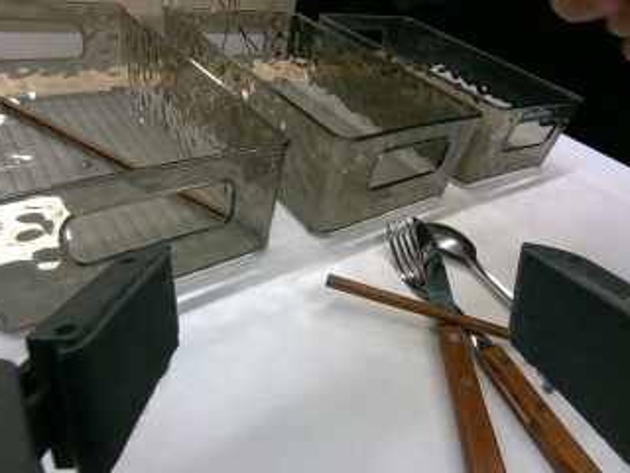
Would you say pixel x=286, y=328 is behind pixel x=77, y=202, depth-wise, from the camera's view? Yes
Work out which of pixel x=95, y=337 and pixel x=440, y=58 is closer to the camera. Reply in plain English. Pixel x=95, y=337 sits closer.
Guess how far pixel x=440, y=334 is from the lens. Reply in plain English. It's roughly 240 millimeters from the lens.
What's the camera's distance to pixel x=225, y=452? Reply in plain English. 176 millimeters, roughly.
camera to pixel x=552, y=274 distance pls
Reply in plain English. 86 millimeters, roughly.
